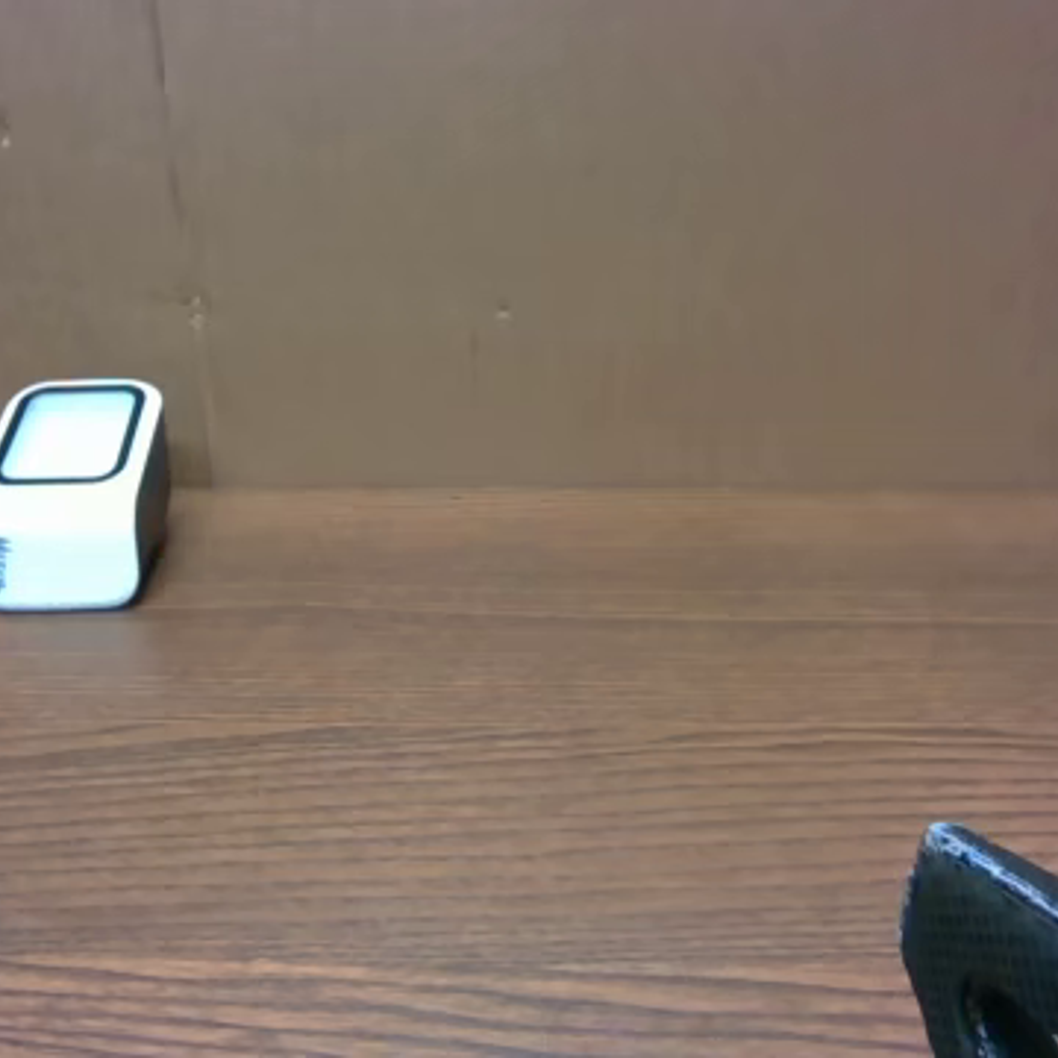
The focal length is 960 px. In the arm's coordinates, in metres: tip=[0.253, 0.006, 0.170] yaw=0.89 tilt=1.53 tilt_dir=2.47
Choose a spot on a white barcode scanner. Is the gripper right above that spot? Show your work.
White barcode scanner: at (72, 486)
Spot straight below the gripper: below the picture
Gap right in the picture ≈ -0.196 m
Gap up in the picture ≈ 0.377 m
Picture right, in the arm's axes = (cos(yaw), sin(yaw)) = (cos(0.89), sin(0.89)) = (0.629, 0.777)
Picture up, in the arm's axes = (-sin(yaw), cos(yaw)) = (-0.777, 0.629)
Move = gap right * picture right + gap up * picture up = -0.196 * (0.629, 0.777) + 0.377 * (-0.777, 0.629) = (-0.416, 0.085) m
Target = tip + move = (0.253, 0.006) + (-0.416, 0.085) = (-0.163, 0.091) m
Length of the move = sqrt((-0.416)^2 + 0.085^2) = 0.425 m
Lined up (within 0.02 m)? 0.425 >= 0.02, so no
